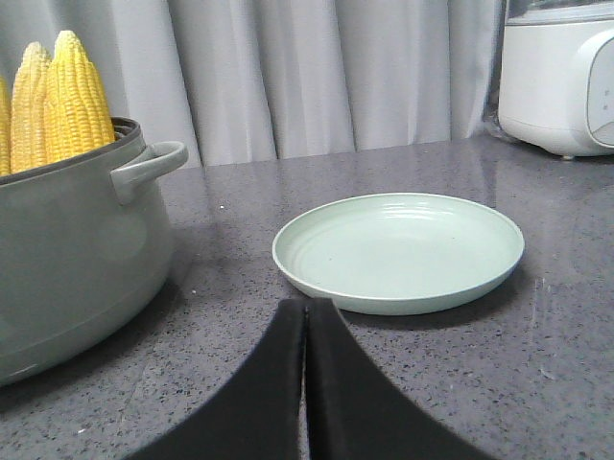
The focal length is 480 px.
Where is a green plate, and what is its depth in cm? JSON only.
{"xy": [398, 251], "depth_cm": 41.5}
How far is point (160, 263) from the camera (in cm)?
36.3
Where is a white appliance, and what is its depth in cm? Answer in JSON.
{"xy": [561, 78], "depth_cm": 56.6}
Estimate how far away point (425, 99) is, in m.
0.754
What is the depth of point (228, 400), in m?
0.073
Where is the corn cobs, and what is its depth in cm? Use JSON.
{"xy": [72, 96], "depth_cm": 37.5}
